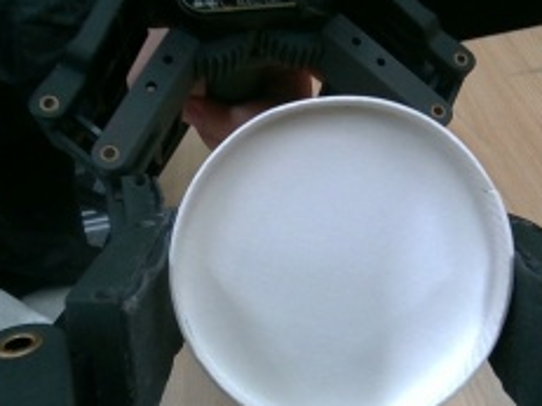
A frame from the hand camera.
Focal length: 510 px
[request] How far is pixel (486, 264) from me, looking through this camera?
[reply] 8 centimetres
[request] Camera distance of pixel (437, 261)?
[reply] 8 centimetres
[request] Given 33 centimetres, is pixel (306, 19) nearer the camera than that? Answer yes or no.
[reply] yes
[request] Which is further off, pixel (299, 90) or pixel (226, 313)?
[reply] pixel (299, 90)
